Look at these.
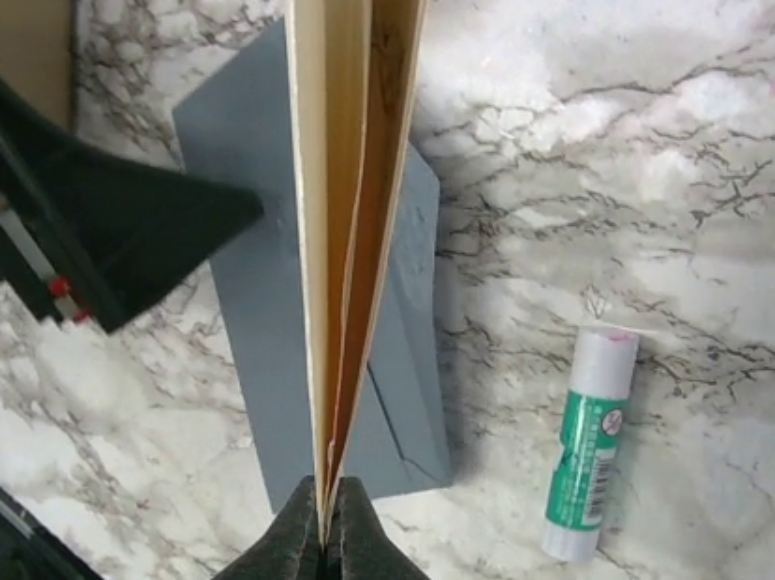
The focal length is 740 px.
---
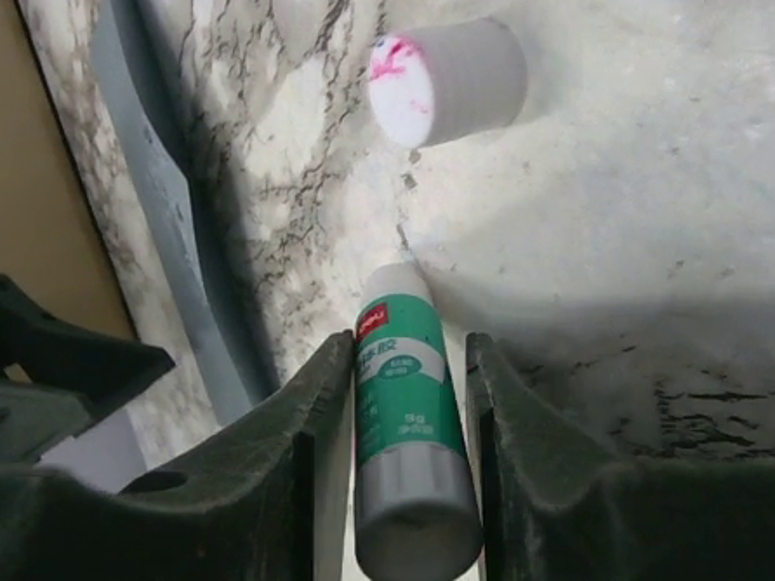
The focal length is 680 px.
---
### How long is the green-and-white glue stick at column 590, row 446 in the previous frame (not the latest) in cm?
8.2

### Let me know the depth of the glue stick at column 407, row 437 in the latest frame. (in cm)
10.9

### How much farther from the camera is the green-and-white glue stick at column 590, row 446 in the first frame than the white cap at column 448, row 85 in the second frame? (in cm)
13.5

